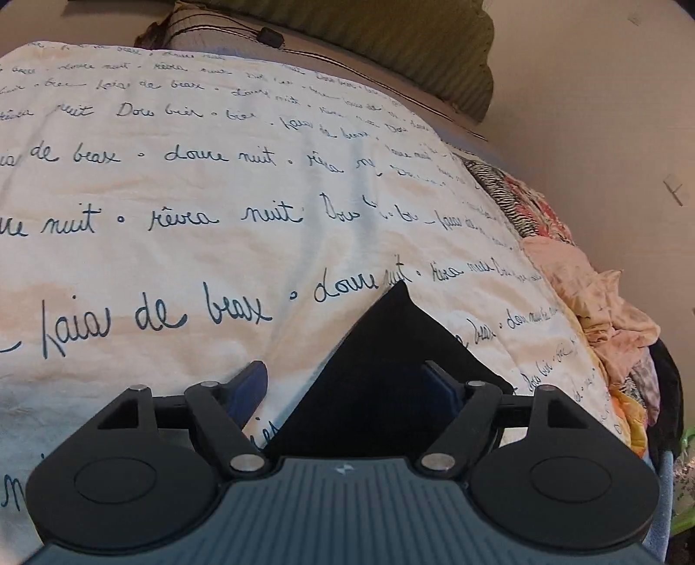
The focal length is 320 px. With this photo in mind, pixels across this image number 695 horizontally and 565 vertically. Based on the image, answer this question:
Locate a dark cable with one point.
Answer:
(269, 37)

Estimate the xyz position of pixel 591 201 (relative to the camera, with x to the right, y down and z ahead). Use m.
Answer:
(1.313, -0.505, 1.345)

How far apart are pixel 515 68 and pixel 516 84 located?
12.0 cm

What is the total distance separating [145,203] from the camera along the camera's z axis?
0.16 m

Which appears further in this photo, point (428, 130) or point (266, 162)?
point (428, 130)

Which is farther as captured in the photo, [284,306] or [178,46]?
[178,46]

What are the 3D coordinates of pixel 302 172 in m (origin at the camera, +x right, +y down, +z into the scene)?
(-0.039, -0.103, 0.262)

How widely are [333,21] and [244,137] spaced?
40.01 inches

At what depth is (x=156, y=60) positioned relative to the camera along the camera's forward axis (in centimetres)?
27.3

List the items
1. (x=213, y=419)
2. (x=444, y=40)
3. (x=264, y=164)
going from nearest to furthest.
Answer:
(x=213, y=419)
(x=264, y=164)
(x=444, y=40)

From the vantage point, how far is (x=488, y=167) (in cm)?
82.8

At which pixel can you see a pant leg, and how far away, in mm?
(391, 347), 169 mm

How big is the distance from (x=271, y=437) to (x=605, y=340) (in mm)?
647

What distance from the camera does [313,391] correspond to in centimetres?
13.9

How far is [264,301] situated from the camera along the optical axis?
6.77 inches

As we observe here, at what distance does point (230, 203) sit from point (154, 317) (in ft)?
0.33

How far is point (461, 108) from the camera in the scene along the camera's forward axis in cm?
146.2

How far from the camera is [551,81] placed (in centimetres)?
132.2

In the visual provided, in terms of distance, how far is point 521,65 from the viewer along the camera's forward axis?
4.280 ft
